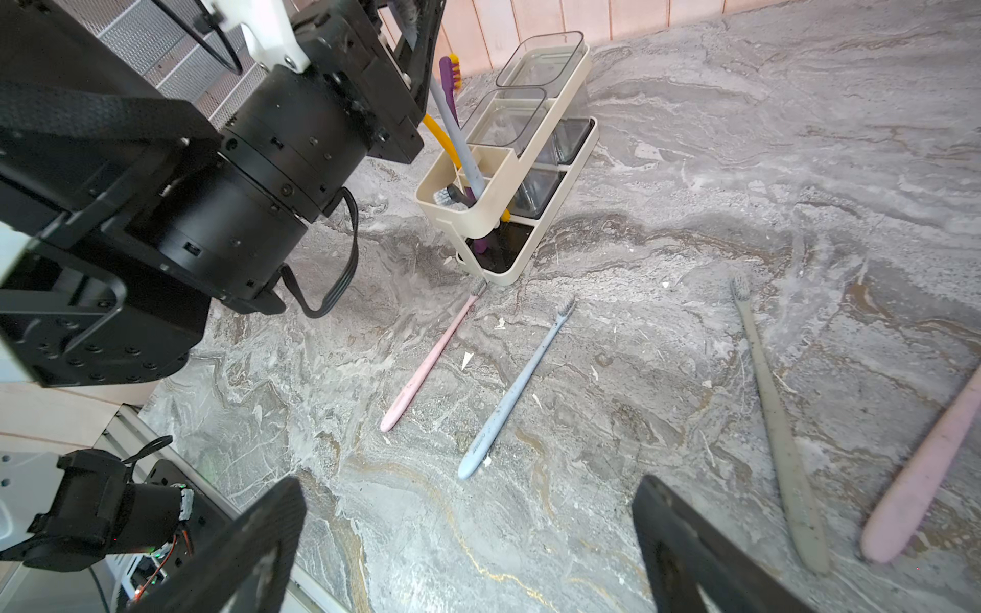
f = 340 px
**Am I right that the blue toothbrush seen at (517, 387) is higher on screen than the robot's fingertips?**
Yes.

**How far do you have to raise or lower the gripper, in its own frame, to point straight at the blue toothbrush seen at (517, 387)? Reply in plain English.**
For the arm to point straight at the blue toothbrush seen at (517, 387), its up/down shift in the gripper's own frame is 12.0 cm down.

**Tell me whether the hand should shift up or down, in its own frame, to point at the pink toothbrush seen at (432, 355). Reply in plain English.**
To aim directly at the pink toothbrush seen at (432, 355), the end effector must shift, in its own frame, down.

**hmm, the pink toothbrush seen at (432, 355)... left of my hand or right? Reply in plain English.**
To bring the tool in line with the pink toothbrush seen at (432, 355), nudge it left.

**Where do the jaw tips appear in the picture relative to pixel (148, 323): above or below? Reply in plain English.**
In the picture, the jaw tips are below pixel (148, 323).

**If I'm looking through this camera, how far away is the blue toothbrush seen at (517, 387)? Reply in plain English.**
From the viewpoint of this photo, the blue toothbrush seen at (517, 387) is 31.8 cm away.

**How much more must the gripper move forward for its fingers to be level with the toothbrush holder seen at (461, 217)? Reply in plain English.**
Along where the gripper points, the separation between its tips and the toothbrush holder seen at (461, 217) is 24.1 cm.

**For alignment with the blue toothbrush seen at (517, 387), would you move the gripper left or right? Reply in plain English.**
For alignment with the blue toothbrush seen at (517, 387), the direction of travel is right.

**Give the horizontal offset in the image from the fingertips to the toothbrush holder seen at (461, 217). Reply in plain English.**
To be in line with the toothbrush holder seen at (461, 217), the fingertips should slide 1.1 cm to the left.

